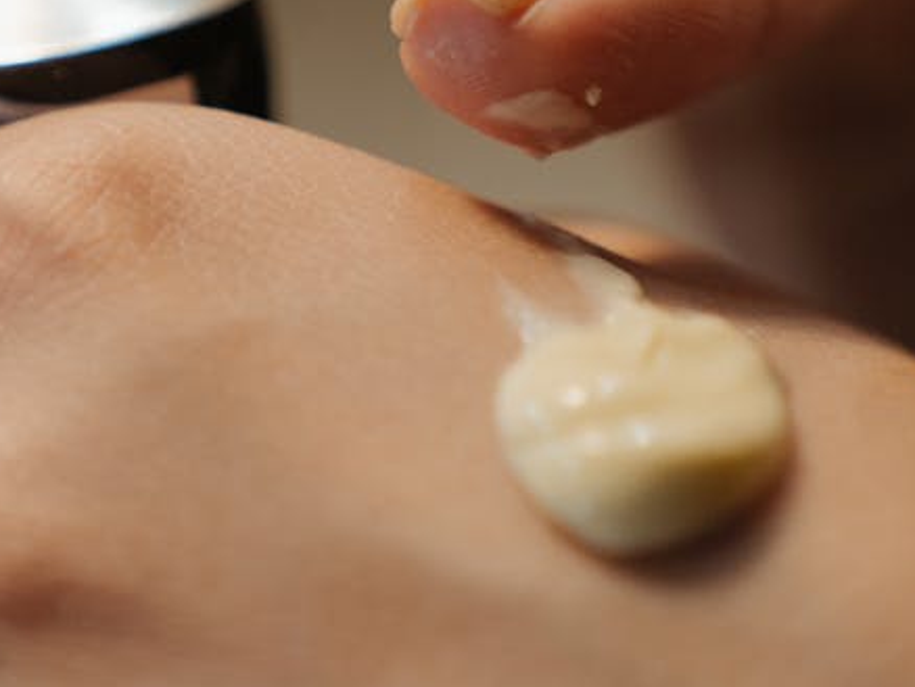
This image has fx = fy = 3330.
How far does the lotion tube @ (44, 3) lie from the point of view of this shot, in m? 0.254 meters
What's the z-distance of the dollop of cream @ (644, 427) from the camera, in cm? 21.1 centimeters
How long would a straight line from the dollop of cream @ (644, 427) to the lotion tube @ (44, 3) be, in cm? 6.8 centimeters
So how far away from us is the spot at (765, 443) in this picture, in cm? 21.4 centimeters
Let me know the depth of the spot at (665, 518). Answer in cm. 21.0 centimeters
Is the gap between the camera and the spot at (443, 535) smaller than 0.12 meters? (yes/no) no
